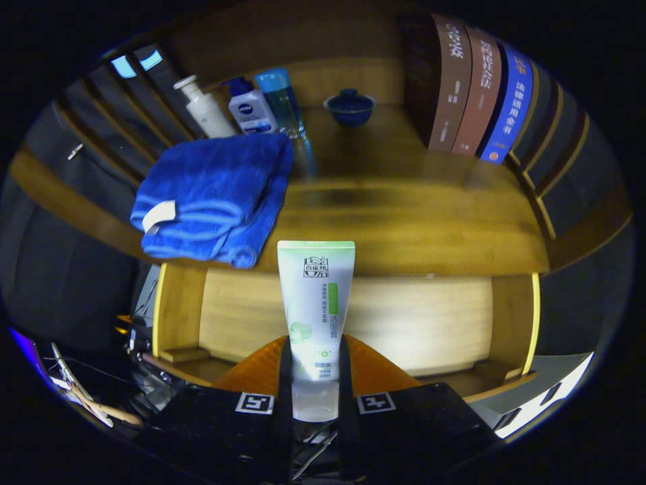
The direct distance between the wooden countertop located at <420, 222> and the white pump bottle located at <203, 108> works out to 32.6 cm.
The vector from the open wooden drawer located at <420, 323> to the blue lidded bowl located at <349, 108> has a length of 34.8 cm.
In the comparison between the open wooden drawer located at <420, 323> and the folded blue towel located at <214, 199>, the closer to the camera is the folded blue towel.
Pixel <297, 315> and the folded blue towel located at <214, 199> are 14.5 cm apart.
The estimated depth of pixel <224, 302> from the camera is 32.2 cm.
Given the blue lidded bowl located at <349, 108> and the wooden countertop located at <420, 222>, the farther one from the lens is the blue lidded bowl.
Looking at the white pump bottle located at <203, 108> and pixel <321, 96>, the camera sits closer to the white pump bottle located at <203, 108>.
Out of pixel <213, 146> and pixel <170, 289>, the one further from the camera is pixel <170, 289>.
